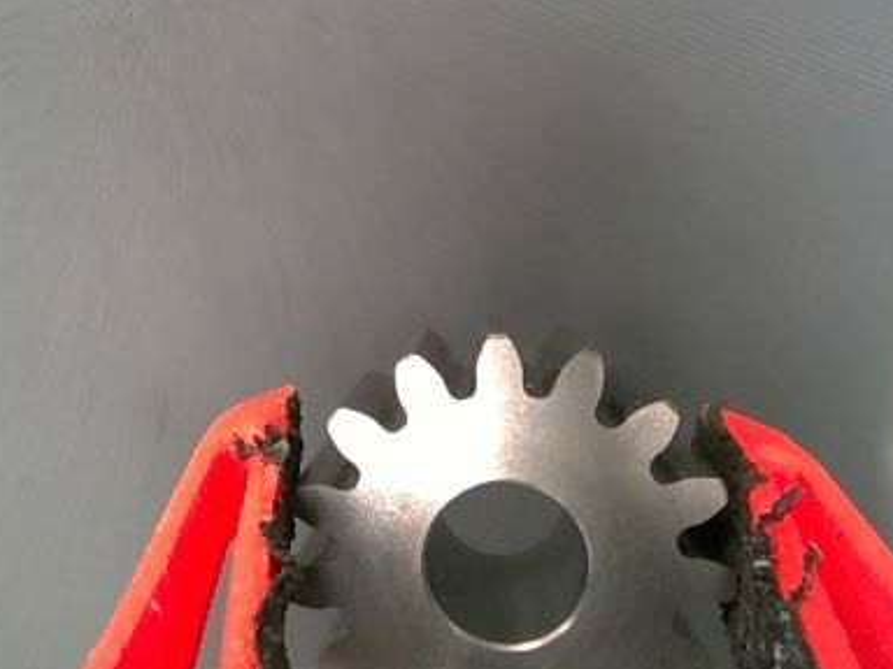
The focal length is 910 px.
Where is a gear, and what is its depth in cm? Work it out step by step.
Pixel: (549, 667)
Endpoints: (314, 562), (678, 534)
Size in pixels = sqrt((678 - 314)**2 + (562 - 534)**2) = 365 px
Physical size ~ 3.3 cm
Distance = focal length * physical size / size in pixels = 910 * 3.3 / 365 = 8.2 cm
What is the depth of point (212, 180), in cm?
15.8
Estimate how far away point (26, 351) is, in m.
0.159
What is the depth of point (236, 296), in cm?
15.9
